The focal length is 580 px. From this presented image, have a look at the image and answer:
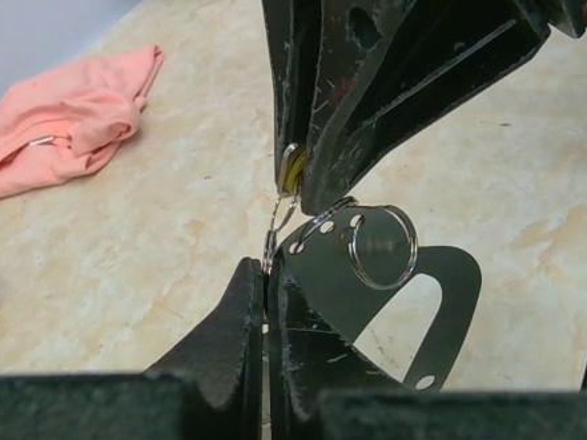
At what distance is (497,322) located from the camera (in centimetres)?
30.7

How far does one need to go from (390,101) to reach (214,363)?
0.083 m

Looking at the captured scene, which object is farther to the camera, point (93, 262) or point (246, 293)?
point (93, 262)

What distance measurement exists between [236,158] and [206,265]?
0.383 ft

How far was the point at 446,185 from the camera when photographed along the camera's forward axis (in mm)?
389

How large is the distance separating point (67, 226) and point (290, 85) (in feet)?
1.356

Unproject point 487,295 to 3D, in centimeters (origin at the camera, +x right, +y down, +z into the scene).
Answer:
(10.6, 4.1, 32.1)

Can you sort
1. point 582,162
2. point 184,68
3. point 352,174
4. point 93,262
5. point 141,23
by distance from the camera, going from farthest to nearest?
1. point 141,23
2. point 184,68
3. point 93,262
4. point 582,162
5. point 352,174

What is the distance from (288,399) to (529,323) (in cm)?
26.0

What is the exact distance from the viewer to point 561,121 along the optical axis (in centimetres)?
39.7

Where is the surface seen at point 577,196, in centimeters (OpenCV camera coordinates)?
(16.8, -1.4, 34.7)

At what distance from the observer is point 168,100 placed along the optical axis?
60.7 centimetres

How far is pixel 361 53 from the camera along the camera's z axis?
11.1 centimetres

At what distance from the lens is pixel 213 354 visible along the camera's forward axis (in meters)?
0.090

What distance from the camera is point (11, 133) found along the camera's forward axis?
59.2 centimetres

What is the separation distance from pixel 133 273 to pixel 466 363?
24.7 cm

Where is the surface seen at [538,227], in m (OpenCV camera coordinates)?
(0.142, 0.005, 0.341)

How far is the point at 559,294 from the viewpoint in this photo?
0.307 m

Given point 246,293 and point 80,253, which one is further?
point 80,253

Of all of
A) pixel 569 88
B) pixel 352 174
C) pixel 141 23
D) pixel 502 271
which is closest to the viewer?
pixel 352 174

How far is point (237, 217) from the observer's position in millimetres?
434

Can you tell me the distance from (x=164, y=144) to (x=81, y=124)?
86 mm

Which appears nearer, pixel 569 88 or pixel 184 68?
pixel 569 88
